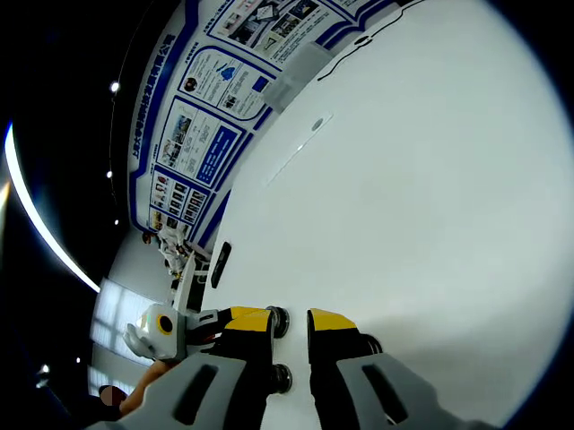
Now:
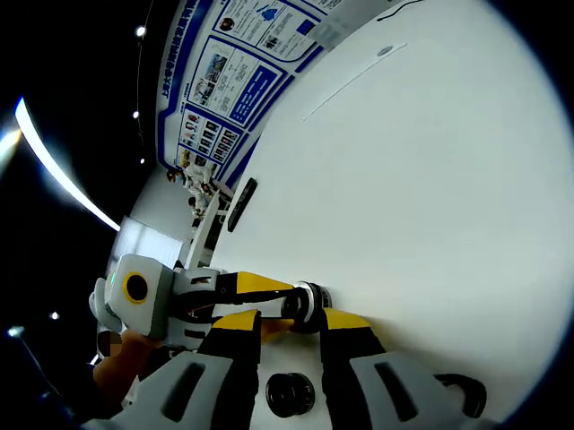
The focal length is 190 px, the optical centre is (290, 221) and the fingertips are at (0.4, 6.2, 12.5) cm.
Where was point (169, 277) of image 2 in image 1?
[182, 318]
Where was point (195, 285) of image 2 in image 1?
[203, 321]
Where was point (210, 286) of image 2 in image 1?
[214, 319]
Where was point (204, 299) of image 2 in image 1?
[211, 331]
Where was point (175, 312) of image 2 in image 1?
[190, 341]
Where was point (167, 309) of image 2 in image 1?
[185, 340]
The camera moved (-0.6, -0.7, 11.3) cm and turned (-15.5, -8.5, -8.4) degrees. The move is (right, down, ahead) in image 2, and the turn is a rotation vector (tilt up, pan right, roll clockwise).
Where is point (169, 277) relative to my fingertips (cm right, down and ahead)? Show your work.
Match in image 1: (182, 318)
Lens distortion: too large to triangulate
Estimated depth ≈ 15.0 cm
Right of the camera ≈ -11.7 cm
Down from the camera ≈ 5.3 cm
From the fingertips = (right, down, depth) - fingertips = (-11.7, 5.3, 15.0) - (0.4, 6.2, 12.5) = (-12.1, -0.9, 2.5) cm
Would the fingertips close on that exact spot? no
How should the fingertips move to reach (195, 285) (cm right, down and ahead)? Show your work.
Match in image 1: (203, 321)
Lens distortion: too large to triangulate
Estimated depth ≈ 15.4 cm
Right of the camera ≈ -8.8 cm
Down from the camera ≈ 5.9 cm
From the fingertips = (right, down, depth) - fingertips = (-8.8, 5.9, 15.4) - (0.4, 6.2, 12.5) = (-9.2, -0.3, 2.9) cm
Would the fingertips close on that exact spot? no
